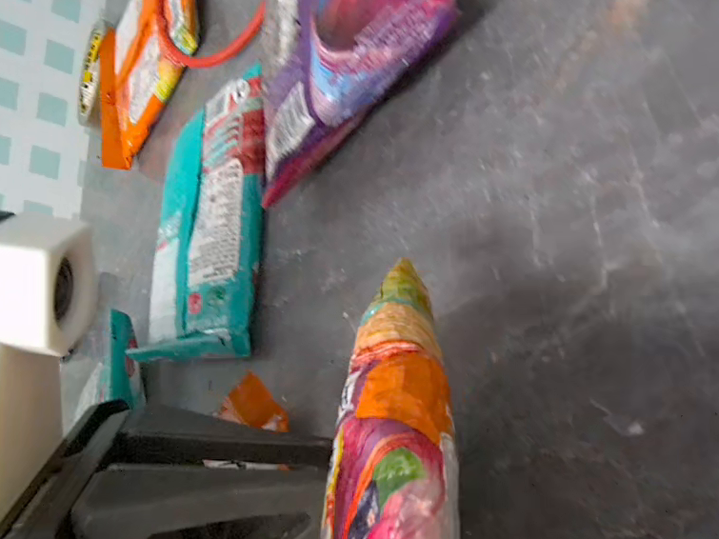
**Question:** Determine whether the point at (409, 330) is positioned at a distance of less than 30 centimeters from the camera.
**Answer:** yes

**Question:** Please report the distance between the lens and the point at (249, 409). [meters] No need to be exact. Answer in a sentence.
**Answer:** The point at (249, 409) lies at roughly 0.29 meters from the camera.

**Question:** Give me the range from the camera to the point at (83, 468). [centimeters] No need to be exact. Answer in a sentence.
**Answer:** Relative to the camera, the point at (83, 468) sits at a depth of 20 centimeters.

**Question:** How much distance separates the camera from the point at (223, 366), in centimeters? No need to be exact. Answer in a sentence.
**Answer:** Along the camera's viewing axis, the point at (223, 366) is 37 centimeters out.

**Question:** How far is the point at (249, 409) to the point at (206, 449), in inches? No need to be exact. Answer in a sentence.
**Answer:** Between the point at (249, 409) and the point at (206, 449), the distance is 3 inches.

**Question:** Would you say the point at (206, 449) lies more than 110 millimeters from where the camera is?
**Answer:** yes

